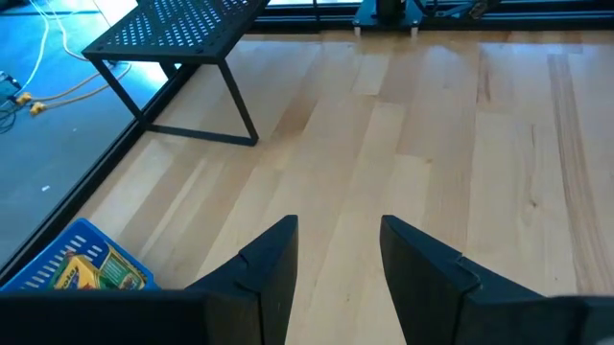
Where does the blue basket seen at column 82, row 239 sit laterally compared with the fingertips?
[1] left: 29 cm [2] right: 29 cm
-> [1] left: 29 cm
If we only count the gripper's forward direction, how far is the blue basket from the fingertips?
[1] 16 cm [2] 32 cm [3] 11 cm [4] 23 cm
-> [4] 23 cm
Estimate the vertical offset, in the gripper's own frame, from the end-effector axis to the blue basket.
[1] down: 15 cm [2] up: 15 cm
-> [1] down: 15 cm
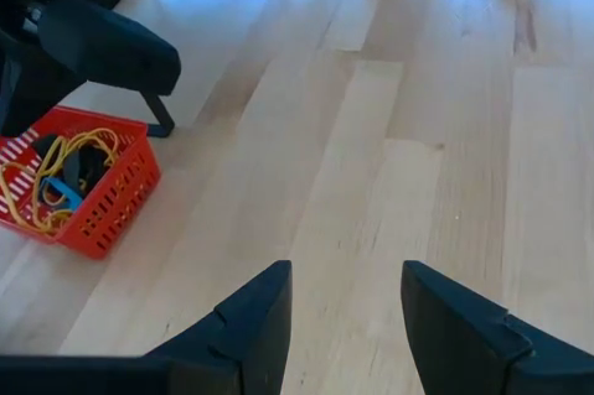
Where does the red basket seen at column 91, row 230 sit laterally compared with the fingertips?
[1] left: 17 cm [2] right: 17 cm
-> [1] left: 17 cm
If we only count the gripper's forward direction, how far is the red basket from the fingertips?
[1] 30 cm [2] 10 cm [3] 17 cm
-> [3] 17 cm
